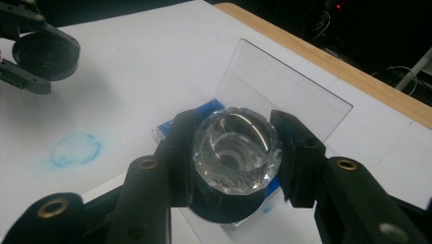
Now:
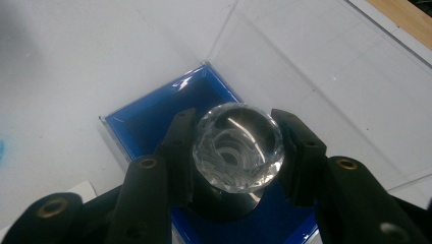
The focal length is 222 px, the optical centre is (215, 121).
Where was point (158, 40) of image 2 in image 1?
[184, 90]
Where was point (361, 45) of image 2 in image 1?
[313, 88]
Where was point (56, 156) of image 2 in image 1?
[129, 149]
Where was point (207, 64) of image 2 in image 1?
[215, 99]
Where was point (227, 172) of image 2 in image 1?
moved
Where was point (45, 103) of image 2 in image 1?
[121, 123]
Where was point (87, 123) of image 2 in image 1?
[145, 133]
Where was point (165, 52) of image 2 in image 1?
[189, 96]
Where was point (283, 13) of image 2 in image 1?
[261, 73]
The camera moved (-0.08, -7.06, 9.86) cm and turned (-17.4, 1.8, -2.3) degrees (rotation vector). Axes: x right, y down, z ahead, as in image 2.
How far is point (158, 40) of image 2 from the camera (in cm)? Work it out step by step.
In image 1: (184, 90)
Lens distortion: small
Corrected for the turn = (184, 90) rotated by (17.4, -1.8, 2.3) degrees = (176, 14)
Parallax in y = 14 - 40 = -26 px
Pixels from centre = 14 - 121 = -107 px
Depth = (focal length × move down - pixels from centre × move ahead) / parallax = (222 × (-7.06) - (-107) × 9.86) / (-26) = (-1567.32 - (-1055.02)) / (-26) = -512.3 / (-26) = 19.7 cm
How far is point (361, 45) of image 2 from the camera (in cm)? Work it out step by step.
In image 1: (313, 88)
Lens distortion: small
Corrected for the turn = (313, 88) rotated by (17.4, -1.8, 2.3) degrees = (316, 19)
Parallax in x = 316 - 361 = -45 px
Pixels from centre = 316 - 215 = 101 px
Depth = (focal length × move right - pixels from centre × move ahead) / parallax = (222 × (-0.08) - 101 × 9.86) / (-45) = (-17.76 - 995.86) / (-45) = -1013.62 / (-45) = 22.5 cm
